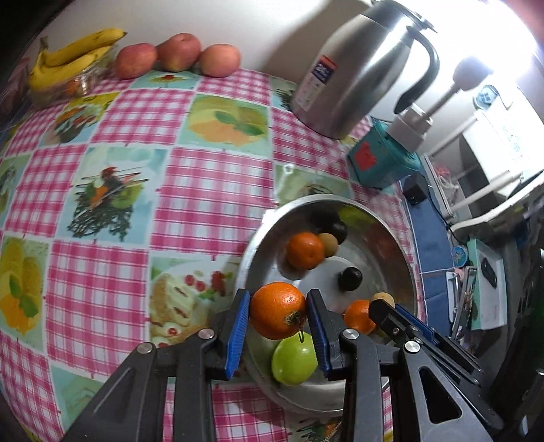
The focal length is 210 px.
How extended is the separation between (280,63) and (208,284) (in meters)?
0.421

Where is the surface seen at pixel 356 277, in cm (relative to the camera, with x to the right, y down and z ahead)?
(8.6, 4.1, 20.9)

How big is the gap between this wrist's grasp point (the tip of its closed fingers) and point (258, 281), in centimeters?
5.7

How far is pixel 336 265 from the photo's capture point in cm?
23.3

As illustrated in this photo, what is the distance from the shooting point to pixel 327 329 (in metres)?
0.083

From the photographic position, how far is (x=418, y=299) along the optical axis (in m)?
0.273

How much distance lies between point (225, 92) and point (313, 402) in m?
0.417

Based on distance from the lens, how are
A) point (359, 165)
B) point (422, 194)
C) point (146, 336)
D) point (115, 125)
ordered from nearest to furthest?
1. point (146, 336)
2. point (115, 125)
3. point (359, 165)
4. point (422, 194)

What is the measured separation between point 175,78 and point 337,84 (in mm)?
262

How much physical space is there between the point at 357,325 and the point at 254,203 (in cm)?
16.6

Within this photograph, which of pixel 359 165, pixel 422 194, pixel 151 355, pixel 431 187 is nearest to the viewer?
pixel 151 355

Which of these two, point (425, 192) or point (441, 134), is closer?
point (425, 192)

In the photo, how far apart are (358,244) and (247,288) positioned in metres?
0.159

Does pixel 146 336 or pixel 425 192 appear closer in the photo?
pixel 146 336

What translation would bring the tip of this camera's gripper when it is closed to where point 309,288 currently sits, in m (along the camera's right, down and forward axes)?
(0.036, 0.016, 0.081)

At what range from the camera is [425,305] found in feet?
0.911

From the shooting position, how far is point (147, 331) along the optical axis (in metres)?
0.142

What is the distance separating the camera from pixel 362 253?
252 mm

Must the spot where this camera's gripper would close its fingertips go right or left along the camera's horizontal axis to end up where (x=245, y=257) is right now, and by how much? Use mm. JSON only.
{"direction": "left", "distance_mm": 23}

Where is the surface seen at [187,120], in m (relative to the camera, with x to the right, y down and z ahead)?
(-0.113, -0.153, 0.221)

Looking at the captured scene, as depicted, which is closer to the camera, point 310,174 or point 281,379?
point 281,379

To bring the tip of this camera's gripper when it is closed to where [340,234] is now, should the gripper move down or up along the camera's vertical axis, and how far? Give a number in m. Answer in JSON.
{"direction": "up", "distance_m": 0.040}

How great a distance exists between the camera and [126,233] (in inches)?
6.30

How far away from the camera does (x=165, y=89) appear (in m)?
0.226

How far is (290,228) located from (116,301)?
0.181m

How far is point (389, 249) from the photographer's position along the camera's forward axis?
245 millimetres

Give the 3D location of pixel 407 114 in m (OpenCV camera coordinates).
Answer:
(0.167, -0.159, 0.191)
